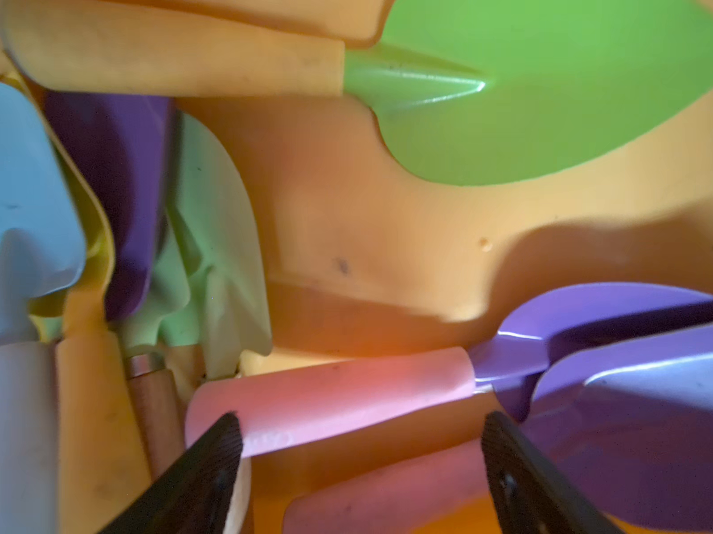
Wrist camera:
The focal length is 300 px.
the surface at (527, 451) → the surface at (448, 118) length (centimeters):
10
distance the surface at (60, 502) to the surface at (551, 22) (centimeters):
20
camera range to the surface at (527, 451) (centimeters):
8
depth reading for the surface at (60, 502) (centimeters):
10
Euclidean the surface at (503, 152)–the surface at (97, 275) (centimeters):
16
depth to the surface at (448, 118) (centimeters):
11
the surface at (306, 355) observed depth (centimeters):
14
